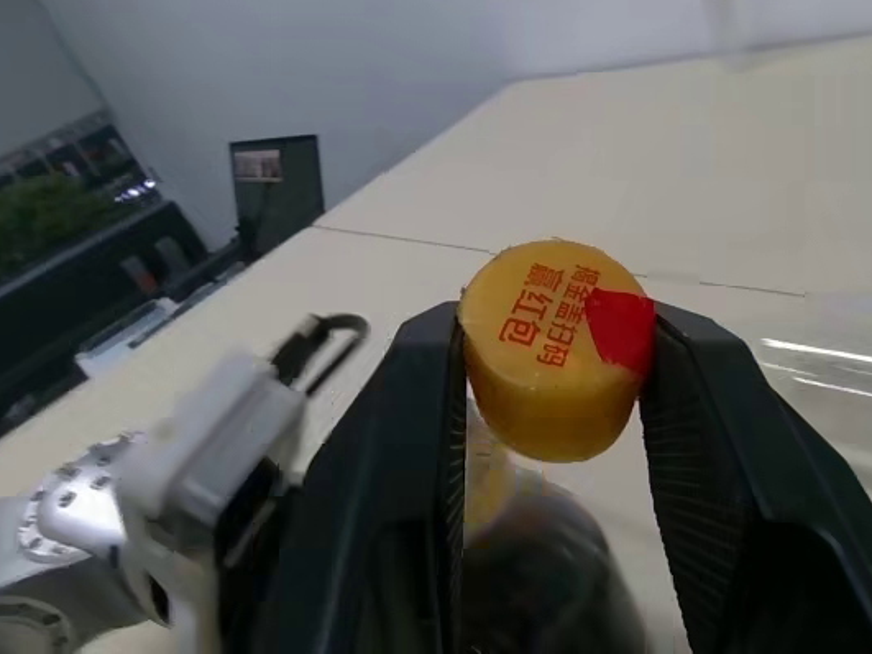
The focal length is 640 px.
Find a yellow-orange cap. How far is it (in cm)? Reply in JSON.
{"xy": [550, 347], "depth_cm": 8.6}
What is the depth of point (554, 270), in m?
0.094
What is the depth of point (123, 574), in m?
0.207
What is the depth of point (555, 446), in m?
0.088
